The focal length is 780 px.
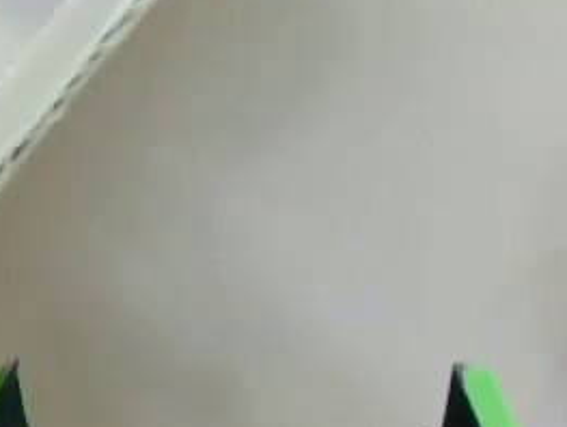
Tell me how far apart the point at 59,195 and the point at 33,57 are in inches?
4.19

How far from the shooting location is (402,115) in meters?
0.33

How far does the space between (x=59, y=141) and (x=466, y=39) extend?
18.4 centimetres

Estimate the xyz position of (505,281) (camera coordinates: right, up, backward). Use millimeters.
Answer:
(98, -30, -330)

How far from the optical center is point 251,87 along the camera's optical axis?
12.28 inches

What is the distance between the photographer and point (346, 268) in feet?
1.03

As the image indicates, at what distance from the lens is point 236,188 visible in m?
0.31

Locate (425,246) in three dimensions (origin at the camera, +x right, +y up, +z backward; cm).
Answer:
(6.0, -1.4, -32.3)

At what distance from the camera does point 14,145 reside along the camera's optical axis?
0.19 meters

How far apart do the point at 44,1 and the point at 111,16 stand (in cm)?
11.4

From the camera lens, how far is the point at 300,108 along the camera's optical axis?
31.6 centimetres

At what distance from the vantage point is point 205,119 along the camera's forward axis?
306mm

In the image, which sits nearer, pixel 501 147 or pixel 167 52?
pixel 167 52

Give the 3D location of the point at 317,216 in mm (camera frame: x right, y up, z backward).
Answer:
(14, -1, -313)

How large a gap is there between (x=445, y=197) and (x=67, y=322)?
16.5 cm

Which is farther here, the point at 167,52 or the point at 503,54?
the point at 503,54

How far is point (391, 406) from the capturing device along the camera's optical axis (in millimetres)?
313

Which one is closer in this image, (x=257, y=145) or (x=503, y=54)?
(x=257, y=145)

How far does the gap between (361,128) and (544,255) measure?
103 millimetres

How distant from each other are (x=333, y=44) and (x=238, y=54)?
42 millimetres

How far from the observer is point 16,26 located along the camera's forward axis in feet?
0.95
